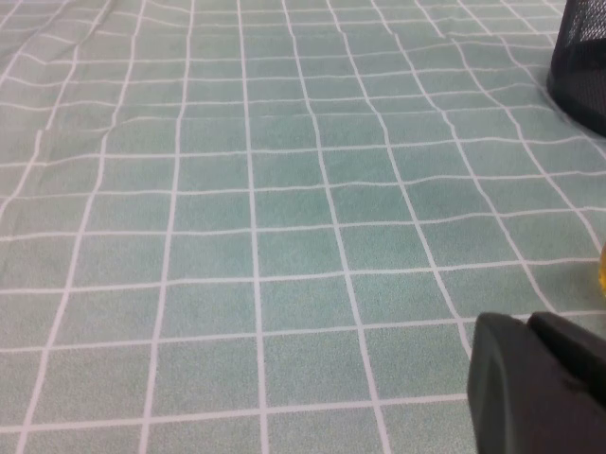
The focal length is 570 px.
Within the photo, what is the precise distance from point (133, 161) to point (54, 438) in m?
0.195

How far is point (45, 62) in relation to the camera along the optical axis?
1.601 ft

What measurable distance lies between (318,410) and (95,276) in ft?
0.452

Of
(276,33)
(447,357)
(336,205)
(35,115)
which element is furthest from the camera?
(276,33)

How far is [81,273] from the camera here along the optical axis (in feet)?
0.983

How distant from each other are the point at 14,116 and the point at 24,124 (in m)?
0.015

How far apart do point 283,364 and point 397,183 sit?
0.152 metres

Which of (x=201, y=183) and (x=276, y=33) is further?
(x=276, y=33)

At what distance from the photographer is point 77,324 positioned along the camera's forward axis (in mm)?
274

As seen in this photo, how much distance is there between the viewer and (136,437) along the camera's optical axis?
0.232m

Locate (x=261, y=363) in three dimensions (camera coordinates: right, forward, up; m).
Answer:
(-0.017, 0.258, -0.058)

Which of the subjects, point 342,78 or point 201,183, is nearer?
point 201,183

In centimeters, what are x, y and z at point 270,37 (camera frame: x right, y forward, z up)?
(-2.7, 53.4, 18.4)

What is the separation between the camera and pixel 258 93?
0.450m

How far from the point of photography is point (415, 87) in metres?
0.459

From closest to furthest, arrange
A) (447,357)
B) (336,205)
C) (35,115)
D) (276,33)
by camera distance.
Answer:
(447,357), (336,205), (35,115), (276,33)

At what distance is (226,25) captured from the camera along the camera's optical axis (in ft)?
1.819

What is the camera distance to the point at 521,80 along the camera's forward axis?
0.470 metres

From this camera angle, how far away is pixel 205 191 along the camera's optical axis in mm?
352

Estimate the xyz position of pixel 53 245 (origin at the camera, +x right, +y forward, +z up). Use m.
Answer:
(-0.135, 0.315, -0.006)

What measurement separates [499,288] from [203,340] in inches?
5.93

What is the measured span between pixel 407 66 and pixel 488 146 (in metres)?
0.132
